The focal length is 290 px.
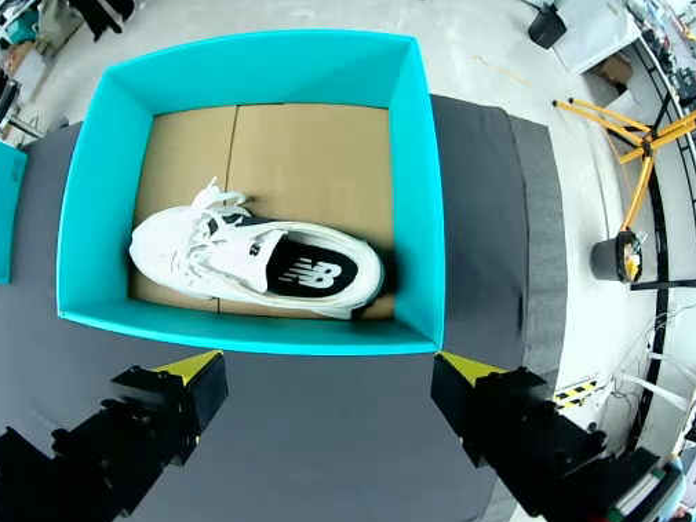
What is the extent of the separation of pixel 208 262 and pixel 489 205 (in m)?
0.36

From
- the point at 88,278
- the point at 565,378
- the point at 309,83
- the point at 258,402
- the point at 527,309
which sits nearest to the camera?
the point at 88,278

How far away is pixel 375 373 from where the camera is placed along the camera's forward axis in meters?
0.34

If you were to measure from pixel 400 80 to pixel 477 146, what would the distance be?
0.16 metres

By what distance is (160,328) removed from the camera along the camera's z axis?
203mm

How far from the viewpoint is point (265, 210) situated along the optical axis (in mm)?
337

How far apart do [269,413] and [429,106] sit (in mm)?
388

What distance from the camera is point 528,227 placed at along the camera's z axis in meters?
0.37

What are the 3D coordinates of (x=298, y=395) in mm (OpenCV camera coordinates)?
(-60, 169, 331)

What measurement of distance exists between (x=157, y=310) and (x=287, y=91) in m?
0.31

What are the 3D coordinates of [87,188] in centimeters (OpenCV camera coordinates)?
(-29.1, -8.0, 21.9)

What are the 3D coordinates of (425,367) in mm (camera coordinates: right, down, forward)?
(100, 136, 345)

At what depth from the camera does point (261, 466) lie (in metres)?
0.32

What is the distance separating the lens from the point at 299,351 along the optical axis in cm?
19.9

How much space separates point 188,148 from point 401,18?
5.471ft

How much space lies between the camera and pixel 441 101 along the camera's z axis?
37.3 cm

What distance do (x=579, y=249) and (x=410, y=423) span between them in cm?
147.7

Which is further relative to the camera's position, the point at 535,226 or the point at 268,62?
the point at 535,226

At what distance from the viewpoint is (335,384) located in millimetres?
335

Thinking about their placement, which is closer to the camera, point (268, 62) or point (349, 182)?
point (268, 62)

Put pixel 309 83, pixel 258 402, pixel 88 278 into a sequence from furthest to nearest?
pixel 258 402 → pixel 309 83 → pixel 88 278

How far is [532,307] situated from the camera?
36.4cm

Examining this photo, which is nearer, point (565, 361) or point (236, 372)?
point (236, 372)
